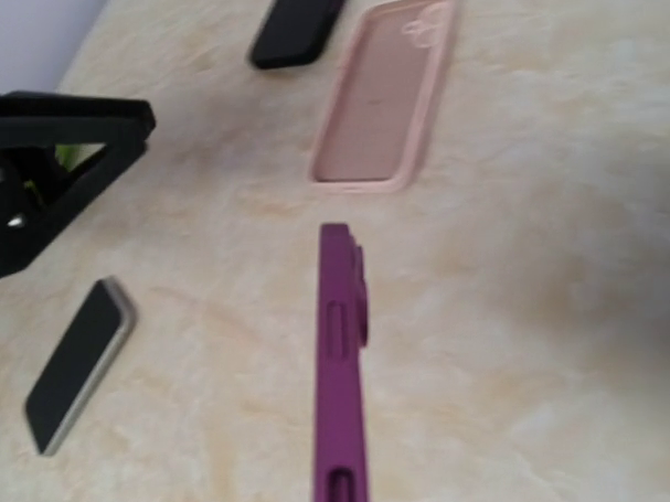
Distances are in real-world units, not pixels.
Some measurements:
The straight-line distance between point (513,454) and point (19,420) is 43.6 cm.
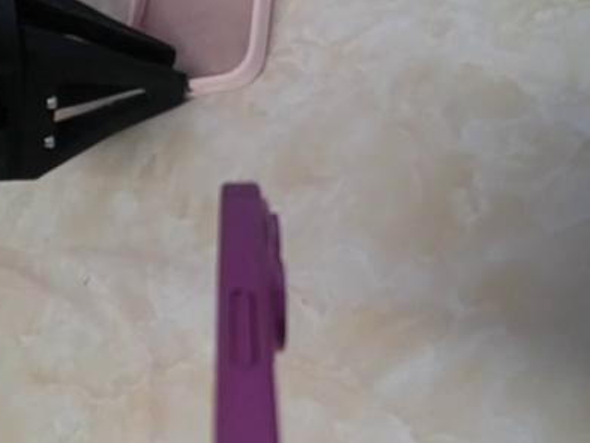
The straight-line distance between point (314,385) and point (0,98) is 15.6 cm.
